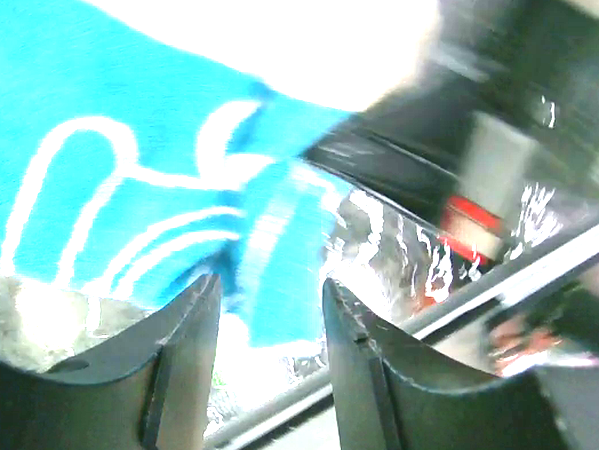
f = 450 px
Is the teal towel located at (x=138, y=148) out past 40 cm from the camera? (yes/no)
no
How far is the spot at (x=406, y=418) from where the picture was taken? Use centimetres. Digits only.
5.4
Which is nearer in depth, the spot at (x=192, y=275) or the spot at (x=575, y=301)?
spot at (x=192, y=275)
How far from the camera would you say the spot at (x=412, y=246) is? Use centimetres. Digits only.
33.2
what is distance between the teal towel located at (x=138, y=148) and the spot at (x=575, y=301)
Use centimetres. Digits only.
40.4
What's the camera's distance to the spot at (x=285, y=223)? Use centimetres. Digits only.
22.1
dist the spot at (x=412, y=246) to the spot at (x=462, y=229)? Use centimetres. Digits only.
17.4
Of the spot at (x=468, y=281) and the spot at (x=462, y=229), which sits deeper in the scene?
spot at (x=468, y=281)
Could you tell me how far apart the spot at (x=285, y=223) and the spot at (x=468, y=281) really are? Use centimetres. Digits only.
21.7
